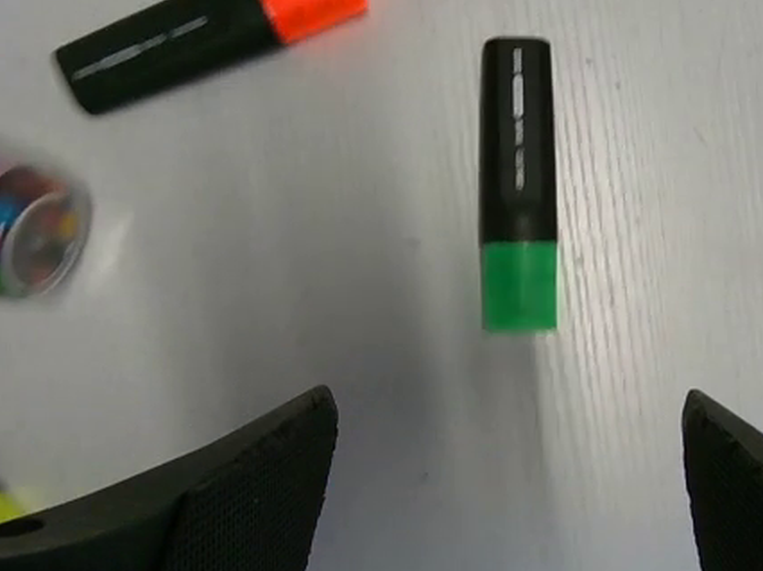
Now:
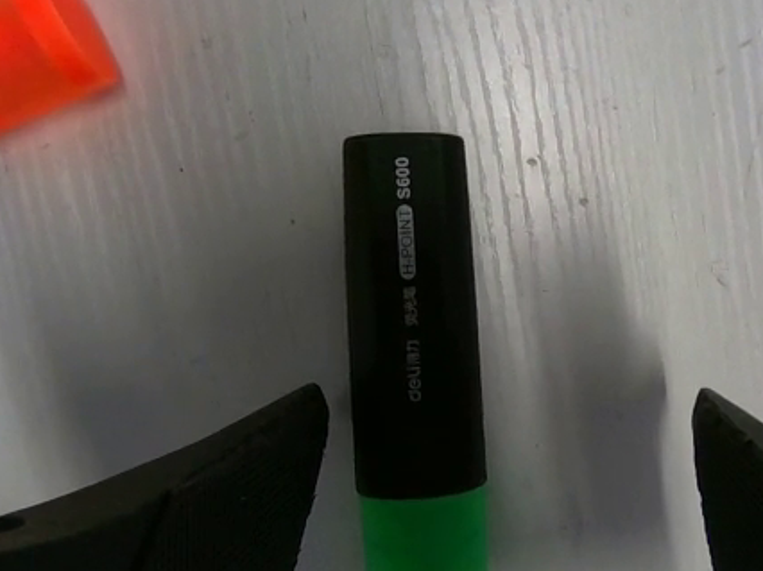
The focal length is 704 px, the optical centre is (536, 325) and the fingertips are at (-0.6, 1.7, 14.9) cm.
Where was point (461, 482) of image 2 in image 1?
[542, 234]
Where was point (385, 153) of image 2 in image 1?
[507, 47]
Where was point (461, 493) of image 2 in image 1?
[541, 240]
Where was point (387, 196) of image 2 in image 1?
[507, 71]
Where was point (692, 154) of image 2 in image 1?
[682, 60]
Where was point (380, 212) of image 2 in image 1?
[504, 79]
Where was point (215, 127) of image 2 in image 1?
[415, 37]
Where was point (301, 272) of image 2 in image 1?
[457, 122]
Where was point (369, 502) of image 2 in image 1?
[489, 245]
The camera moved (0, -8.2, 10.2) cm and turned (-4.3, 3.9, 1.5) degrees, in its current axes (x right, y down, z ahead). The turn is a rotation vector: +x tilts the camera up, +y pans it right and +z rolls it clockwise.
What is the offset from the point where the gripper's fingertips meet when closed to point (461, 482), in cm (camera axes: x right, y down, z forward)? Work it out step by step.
Same point in image 1: (542, 234)
Lens distortion: small
With the camera's turn undone = (542, 234) rotated by (4.3, -3.9, -1.5) degrees = (491, 180)
Disparity in y = 180 − 482 = -302 px
Pixels from centre = 180 − 325 = -145 px
Depth = (focal length × move down − pixels from centre × move ahead) ÷ disparity = (704 × (-8.2) − (-145) × 10.2) ÷ (-302) = (-5772.8 − (-1479)) ÷ (-302) = -4293.8 ÷ (-302) = 14.2 cm
Right of the camera = (x − centre x) × depth ÷ focal length = (461 − 536) × 14.2 ÷ 704 = -1.5 cm
Down from the camera = (y − centre y) × depth ÷ focal length = (482 − 325) × 14.2 ÷ 704 = 3.2 cm
From the fingertips = (right, down, depth) − fingertips = (-1.5, 3.2, 14.2) − (-0.6, 1.7, 14.9) = (-0.9, 1.5, -0.7) cm
If I closed now, would that point be between the fingertips? yes
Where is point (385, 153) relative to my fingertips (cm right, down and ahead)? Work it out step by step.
Same point in image 1: (507, 47)
Lens distortion: small
With the camera's turn undone = (507, 47) rotated by (4.3, -3.9, -1.5) degrees = (449, -16)
Disparity in y = -16 − 153 = -169 px
Pixels from centre = -16 − 325 = -341 px
Depth = (focal length × move down − pixels from centre × move ahead) ÷ disparity = (704 × (-8.2) − (-341) × 10.2) ÷ (-169) = (-5772.8 − (-3478.2)) ÷ (-169) = -2294.6 ÷ (-169) = 13.6 cm
Right of the camera = (x − centre x) × depth ÷ focal length = (385 − 536) × 13.6 ÷ 704 = -2.9 cm
Down from the camera = (y − centre y) × depth ÷ focal length = (153 − 325) × 13.6 ÷ 704 = -3.3 cm
From the fingertips = (right, down, depth) − fingertips = (-2.9, -3.3, 13.6) − (-0.6, 1.7, 14.9) = (-2.3, -5.0, -1.3) cm
If I closed now, would that point be between the fingertips? no
